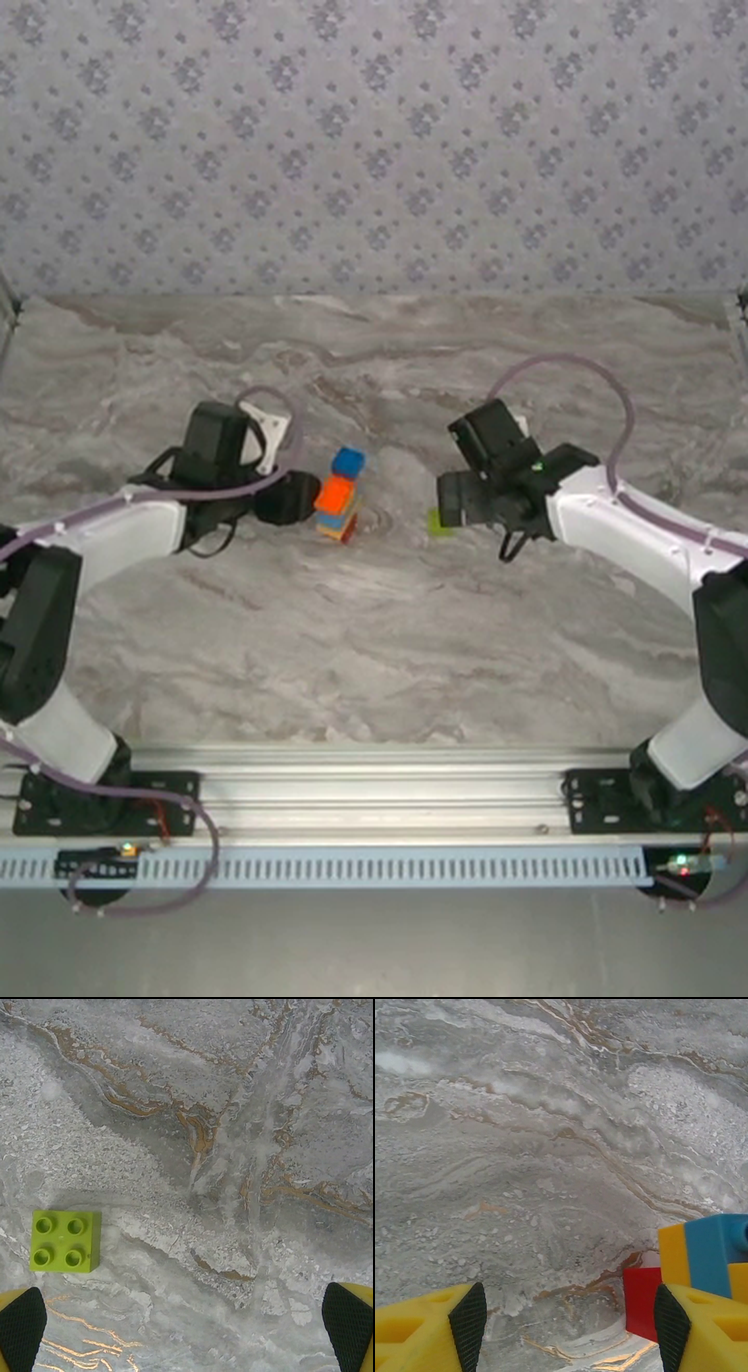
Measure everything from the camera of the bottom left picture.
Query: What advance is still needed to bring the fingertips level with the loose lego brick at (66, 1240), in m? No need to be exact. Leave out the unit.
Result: 0.06
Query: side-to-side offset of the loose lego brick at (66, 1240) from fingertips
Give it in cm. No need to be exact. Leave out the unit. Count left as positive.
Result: 6
